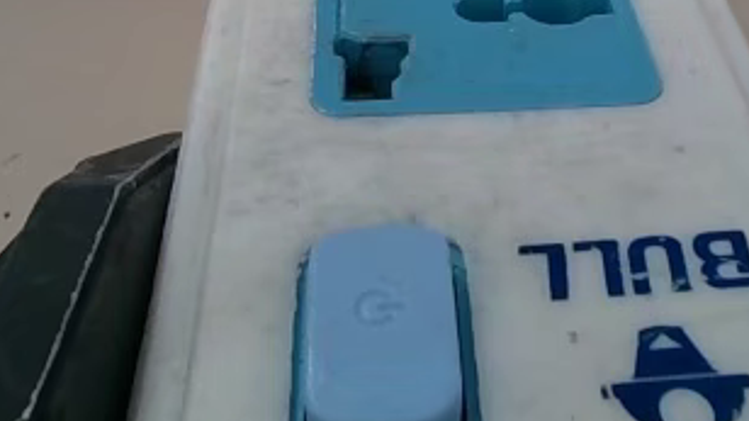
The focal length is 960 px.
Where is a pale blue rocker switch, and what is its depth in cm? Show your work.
Position in the image: (383, 346)
Edges: (297, 344), (458, 344)
Size in pixels = 458 - 297 = 161 px
Actual size ≈ 1.1 cm
Depth = focal length * actual size / size in pixels = 960 * 1.1 / 161 = 6.6 cm
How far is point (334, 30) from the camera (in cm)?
9.4
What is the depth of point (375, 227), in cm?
7.0
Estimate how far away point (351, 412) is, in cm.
6.2
